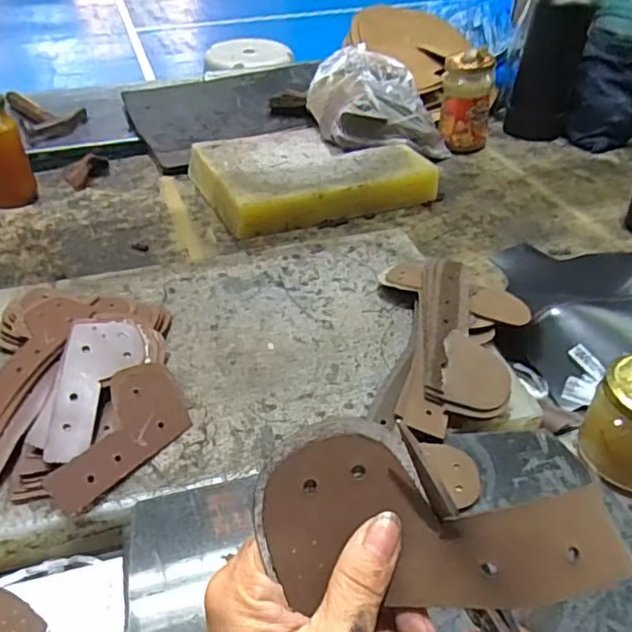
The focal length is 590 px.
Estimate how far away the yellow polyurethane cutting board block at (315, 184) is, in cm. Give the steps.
Edges: (204, 200), (436, 165)
True size ≈ 33.4 cm
Size in pixels = √((436 − 204)² + (200 − 165)²) = 235 px
Distance from the camera = focal length × true size ÷ size in pixels = 590 × 33.4 ÷ 235 = 83.9 cm
